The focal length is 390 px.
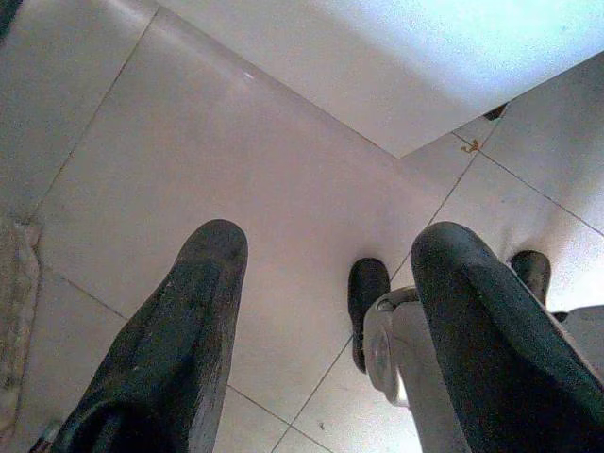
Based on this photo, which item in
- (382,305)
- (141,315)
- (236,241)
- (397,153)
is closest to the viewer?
(141,315)

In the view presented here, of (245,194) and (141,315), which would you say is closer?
(141,315)

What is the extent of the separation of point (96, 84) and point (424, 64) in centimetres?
56.7

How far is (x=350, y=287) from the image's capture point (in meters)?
0.62

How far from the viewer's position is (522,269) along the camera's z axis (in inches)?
23.88

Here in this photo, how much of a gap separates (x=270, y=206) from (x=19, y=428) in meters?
0.60

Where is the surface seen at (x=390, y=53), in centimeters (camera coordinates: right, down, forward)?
(7.7, -15.7, 35.0)

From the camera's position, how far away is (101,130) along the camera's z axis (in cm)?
65.4

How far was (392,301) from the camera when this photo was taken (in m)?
0.34

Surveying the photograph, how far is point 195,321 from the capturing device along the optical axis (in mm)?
63

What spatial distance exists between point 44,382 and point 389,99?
0.73 m

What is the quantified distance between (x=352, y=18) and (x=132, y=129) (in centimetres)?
46.0

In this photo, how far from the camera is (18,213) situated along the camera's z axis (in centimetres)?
66.4

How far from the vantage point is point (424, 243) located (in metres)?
0.10

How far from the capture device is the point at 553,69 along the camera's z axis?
252 mm

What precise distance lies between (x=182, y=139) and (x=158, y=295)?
2.044 ft

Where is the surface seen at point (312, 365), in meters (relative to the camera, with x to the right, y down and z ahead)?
(0.013, 0.235, 0.643)

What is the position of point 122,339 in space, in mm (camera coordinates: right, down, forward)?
(-29, 18, 61)

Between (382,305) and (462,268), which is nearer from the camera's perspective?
(462,268)

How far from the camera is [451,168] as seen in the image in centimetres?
62.2

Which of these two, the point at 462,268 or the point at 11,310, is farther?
the point at 11,310

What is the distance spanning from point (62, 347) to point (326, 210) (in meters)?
0.52

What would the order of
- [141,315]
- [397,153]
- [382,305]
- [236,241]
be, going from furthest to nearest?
[397,153], [382,305], [236,241], [141,315]
